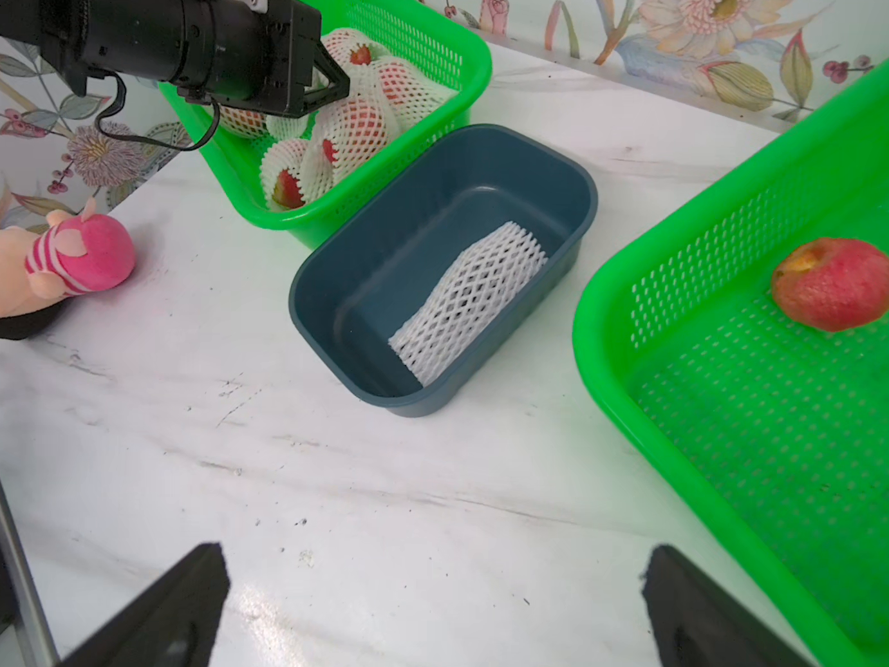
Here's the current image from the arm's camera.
**Which side of the image centre is crowded by the bare red apple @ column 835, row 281, right or left?**
right

**Would turning the camera left reduce the error in centring the bare red apple?**
no

